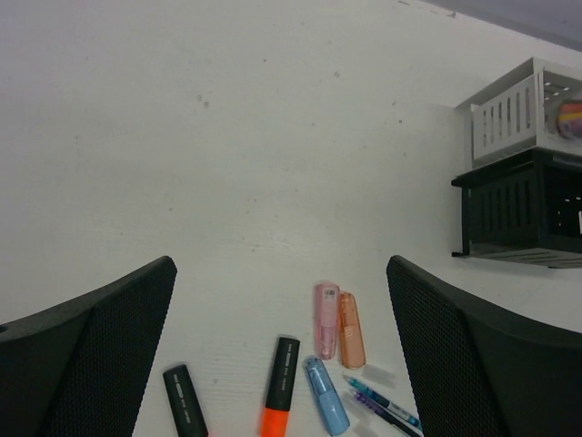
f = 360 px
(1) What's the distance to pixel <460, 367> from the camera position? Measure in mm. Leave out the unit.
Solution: 84
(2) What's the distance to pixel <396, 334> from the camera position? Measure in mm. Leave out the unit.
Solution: 437
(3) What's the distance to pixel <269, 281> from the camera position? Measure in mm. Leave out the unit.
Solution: 405
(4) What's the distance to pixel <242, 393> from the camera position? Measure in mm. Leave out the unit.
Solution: 377
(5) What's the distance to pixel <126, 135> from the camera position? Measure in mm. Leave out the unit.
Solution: 389
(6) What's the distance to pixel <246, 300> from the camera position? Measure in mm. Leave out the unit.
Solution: 395
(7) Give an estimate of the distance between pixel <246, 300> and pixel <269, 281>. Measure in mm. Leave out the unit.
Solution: 33
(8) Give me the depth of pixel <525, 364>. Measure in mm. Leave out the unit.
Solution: 61
